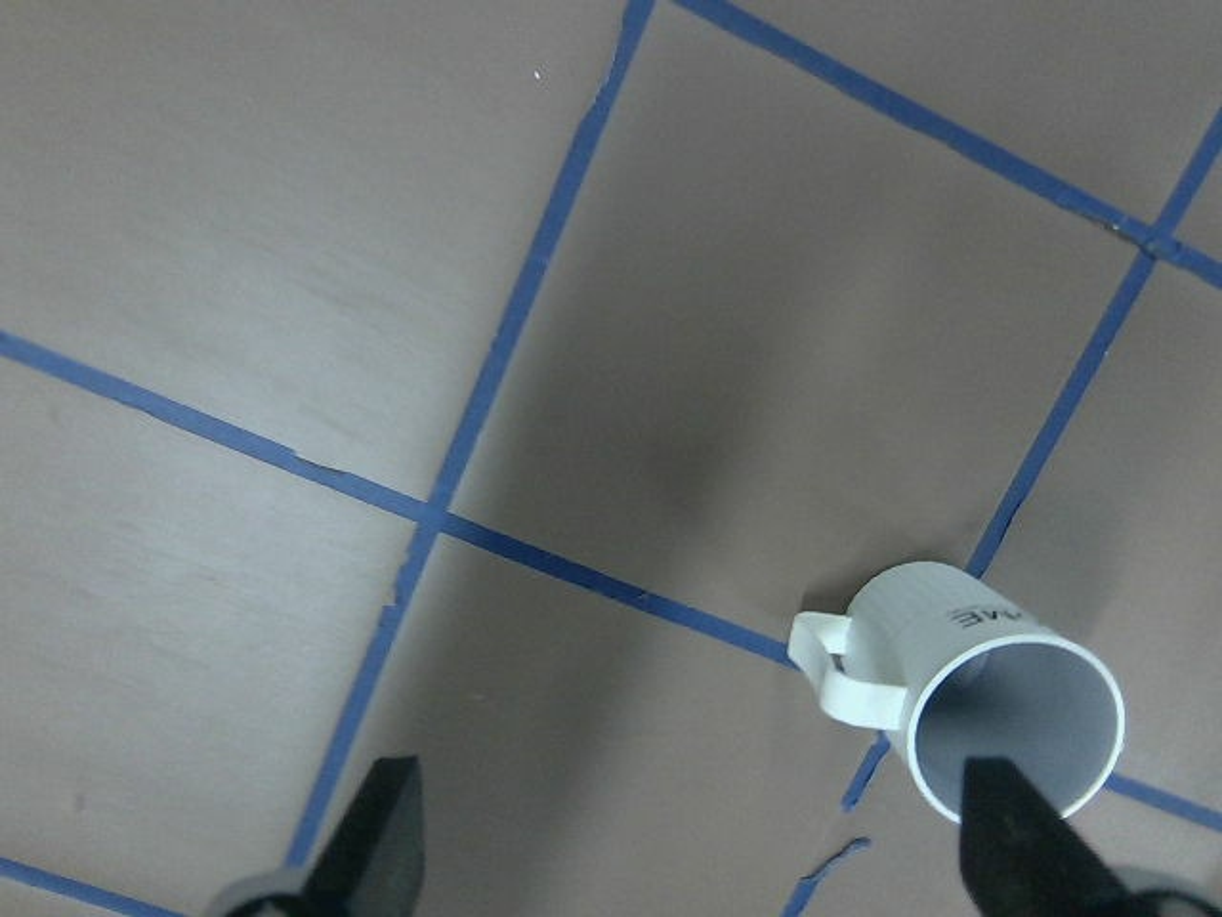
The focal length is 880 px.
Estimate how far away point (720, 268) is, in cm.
40.0
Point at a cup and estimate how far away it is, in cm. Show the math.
Location: (948, 669)
Edges: (901, 755), (1026, 613)
Size in the image = √((1026 − 901)² + (755 − 613)²) = 189 px
Real size ≈ 7.9 cm
Distance = focal length × real size ÷ size in the image = 880 × 7.9 ÷ 189 = 36.8 cm
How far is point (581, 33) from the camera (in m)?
0.376
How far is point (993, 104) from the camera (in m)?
0.393
